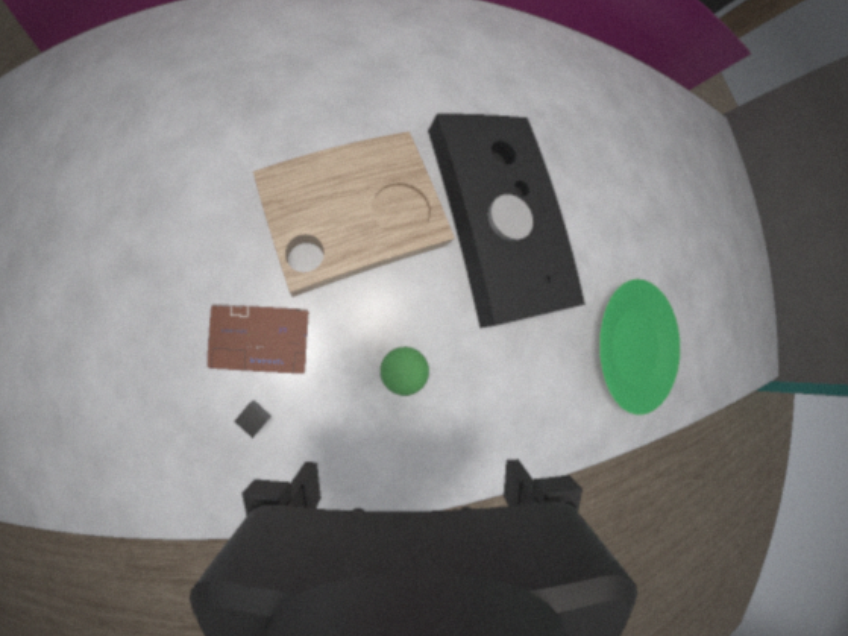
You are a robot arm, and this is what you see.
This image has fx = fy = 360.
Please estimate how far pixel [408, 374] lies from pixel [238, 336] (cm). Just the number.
14.3
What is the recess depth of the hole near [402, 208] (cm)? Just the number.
0.6
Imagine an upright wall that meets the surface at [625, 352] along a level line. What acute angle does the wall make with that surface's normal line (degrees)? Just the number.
0
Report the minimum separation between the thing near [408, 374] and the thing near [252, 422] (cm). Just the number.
9.5
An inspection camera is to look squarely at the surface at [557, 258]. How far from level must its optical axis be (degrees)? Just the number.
90
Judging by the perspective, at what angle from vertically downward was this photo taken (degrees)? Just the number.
17
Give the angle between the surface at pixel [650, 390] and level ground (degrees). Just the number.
23
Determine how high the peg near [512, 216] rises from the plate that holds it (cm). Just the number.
0.7
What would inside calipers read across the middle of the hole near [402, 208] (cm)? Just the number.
5.0
